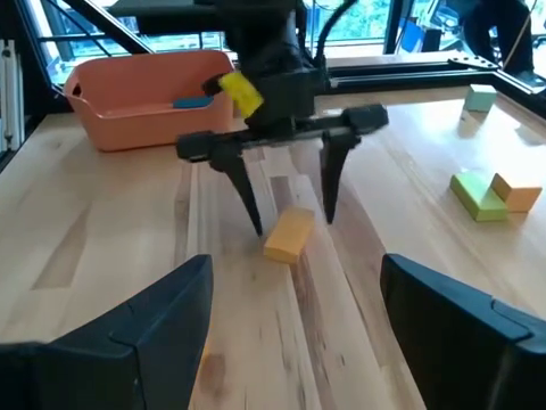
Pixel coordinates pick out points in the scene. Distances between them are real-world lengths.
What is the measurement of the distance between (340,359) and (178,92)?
43.8cm

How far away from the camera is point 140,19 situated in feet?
2.795

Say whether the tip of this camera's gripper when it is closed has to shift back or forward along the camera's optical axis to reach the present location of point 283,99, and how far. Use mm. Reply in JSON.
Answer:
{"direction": "forward", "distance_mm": 156}

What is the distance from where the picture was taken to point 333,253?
32.5 centimetres

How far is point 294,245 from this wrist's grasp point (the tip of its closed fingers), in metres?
0.207

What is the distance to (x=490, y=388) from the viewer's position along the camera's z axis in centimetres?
6.2

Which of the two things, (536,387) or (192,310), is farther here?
(192,310)

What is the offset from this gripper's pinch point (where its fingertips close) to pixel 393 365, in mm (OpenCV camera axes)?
(71, 87, 135)

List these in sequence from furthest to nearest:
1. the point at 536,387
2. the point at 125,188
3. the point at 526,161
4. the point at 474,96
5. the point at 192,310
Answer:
the point at 474,96 > the point at 526,161 > the point at 125,188 > the point at 192,310 > the point at 536,387

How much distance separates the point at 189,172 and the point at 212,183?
38mm

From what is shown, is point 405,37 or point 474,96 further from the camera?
point 405,37

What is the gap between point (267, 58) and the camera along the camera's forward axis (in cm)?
27.4

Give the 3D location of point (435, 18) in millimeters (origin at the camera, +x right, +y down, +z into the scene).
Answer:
(1224, -1408, 2803)

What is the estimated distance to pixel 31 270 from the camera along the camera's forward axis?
308mm

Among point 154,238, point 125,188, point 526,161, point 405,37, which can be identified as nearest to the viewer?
point 154,238

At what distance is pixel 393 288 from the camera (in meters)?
0.097

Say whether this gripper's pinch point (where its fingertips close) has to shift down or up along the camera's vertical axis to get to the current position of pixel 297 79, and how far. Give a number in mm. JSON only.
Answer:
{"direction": "up", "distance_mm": 107}

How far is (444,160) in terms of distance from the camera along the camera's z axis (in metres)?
0.445

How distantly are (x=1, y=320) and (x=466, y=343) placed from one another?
0.318 meters

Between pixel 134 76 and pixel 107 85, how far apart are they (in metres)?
0.039

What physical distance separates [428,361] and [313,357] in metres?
0.181

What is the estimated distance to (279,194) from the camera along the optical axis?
0.391m

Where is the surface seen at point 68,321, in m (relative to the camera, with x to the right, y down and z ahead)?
(-0.152, 0.086, 0.269)

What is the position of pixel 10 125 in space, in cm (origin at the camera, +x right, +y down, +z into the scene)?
(-34.2, -10.3, 47.2)

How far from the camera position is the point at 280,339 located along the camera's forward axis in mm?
259

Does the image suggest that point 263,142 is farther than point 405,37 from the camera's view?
No
